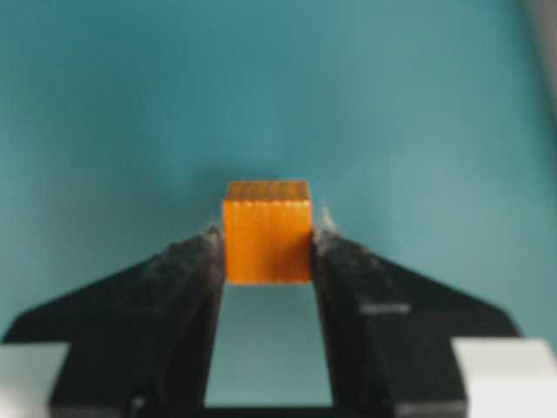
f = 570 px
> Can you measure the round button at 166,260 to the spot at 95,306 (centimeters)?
not in frame
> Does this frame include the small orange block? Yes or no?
yes
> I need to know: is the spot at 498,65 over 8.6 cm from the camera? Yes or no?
yes
